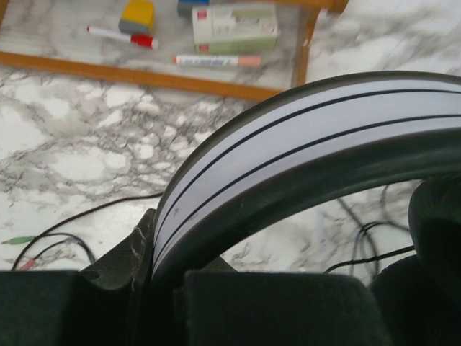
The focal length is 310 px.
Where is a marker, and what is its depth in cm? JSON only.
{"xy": [146, 41], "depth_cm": 44.6}
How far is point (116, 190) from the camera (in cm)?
43.9
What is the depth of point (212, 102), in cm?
45.3
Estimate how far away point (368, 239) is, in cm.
40.2
